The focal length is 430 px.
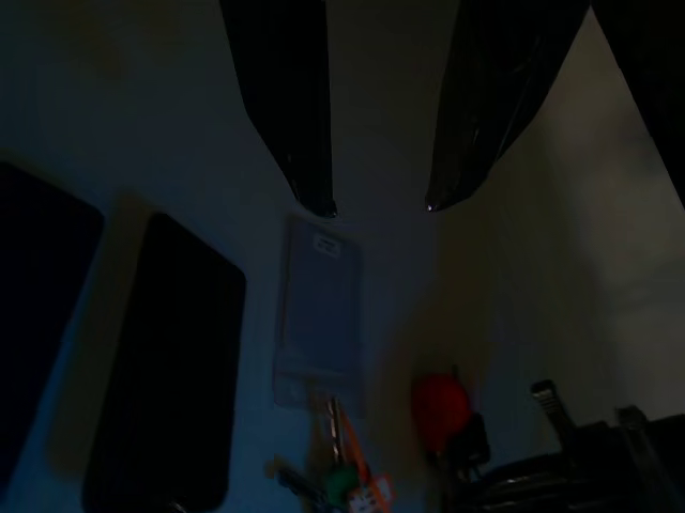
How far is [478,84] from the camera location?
72 millimetres

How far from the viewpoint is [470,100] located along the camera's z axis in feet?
0.249

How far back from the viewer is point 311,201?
93 mm

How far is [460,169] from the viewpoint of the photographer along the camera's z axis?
0.087 m
